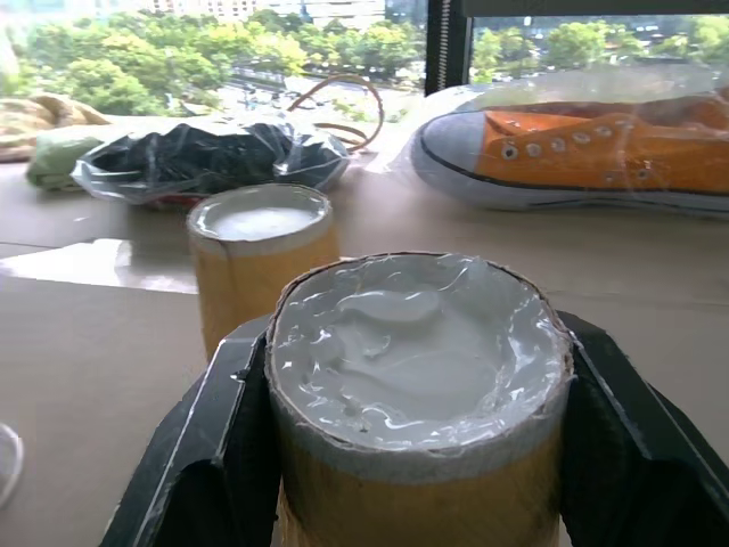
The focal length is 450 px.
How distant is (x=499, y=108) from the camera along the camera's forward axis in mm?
344

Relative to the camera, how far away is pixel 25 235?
34.1 cm

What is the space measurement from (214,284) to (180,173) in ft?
0.643

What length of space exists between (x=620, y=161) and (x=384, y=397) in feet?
0.975

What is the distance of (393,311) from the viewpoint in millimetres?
82

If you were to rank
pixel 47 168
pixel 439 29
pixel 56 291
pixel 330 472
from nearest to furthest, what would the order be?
pixel 330 472, pixel 56 291, pixel 47 168, pixel 439 29

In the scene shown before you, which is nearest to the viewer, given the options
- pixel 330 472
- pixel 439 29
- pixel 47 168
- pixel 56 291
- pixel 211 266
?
pixel 330 472

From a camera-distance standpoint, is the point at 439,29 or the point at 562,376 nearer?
the point at 562,376

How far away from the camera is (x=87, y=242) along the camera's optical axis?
1.086 ft

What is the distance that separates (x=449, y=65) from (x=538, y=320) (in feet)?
1.982

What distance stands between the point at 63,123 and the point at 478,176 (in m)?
0.519

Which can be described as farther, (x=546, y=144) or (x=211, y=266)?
(x=546, y=144)

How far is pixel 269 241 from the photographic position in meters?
0.143

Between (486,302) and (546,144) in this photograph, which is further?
(546,144)

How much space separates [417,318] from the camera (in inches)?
3.19

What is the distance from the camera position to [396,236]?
0.316 metres

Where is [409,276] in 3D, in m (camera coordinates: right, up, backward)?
(0.010, 0.000, -0.087)

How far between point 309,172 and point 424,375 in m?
0.261

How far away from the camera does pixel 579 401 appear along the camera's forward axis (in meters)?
0.068

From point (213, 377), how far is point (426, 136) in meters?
0.303

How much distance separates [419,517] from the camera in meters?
0.060

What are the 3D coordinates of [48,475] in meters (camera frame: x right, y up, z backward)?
(-0.116, -0.076, -0.168)

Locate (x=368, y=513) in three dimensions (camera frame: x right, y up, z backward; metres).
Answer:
(0.001, -0.033, -0.062)
